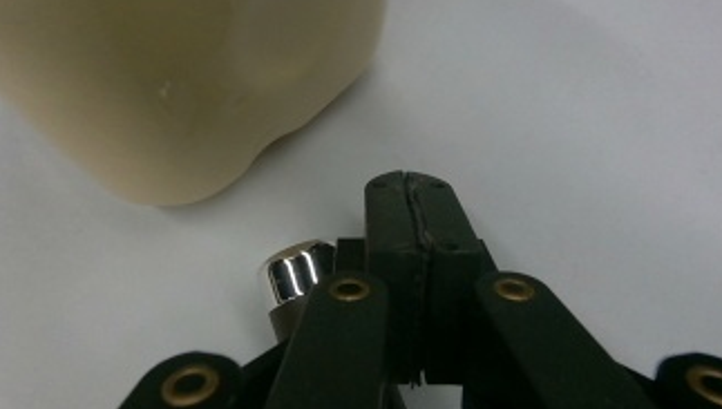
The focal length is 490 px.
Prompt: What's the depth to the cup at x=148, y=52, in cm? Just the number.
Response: 6.6

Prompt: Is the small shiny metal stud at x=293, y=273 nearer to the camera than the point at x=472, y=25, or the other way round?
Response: small shiny metal stud at x=293, y=273

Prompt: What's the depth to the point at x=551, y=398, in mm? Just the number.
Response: 51

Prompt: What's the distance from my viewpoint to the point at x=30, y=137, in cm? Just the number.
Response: 12.2

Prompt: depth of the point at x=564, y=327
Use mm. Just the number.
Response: 63

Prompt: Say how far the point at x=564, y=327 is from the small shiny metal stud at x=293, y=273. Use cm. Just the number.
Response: 5.1

